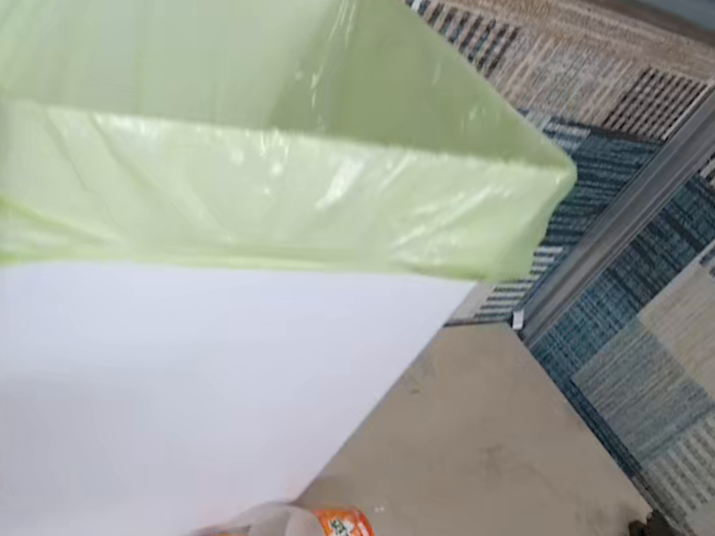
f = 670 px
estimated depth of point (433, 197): 30.5 cm
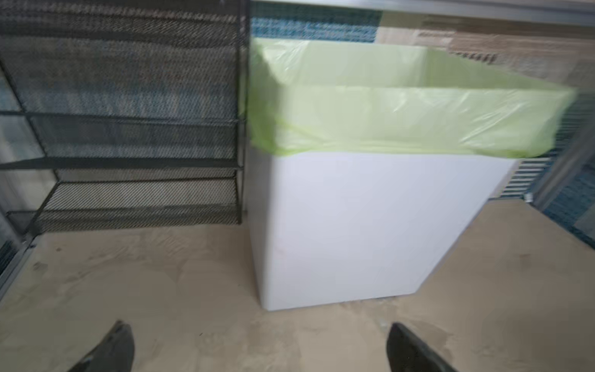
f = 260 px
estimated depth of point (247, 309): 38.1 cm
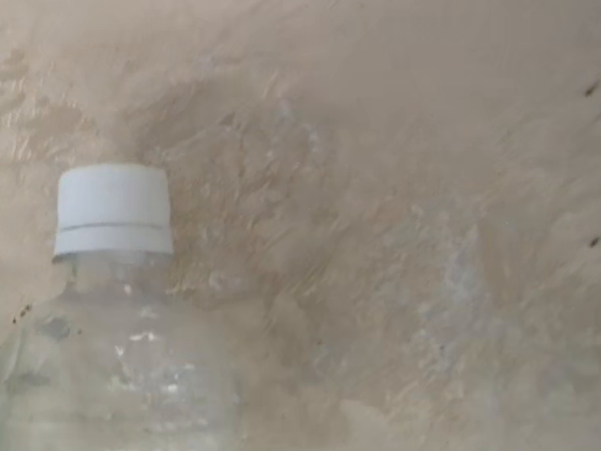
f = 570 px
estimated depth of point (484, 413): 17.5 cm
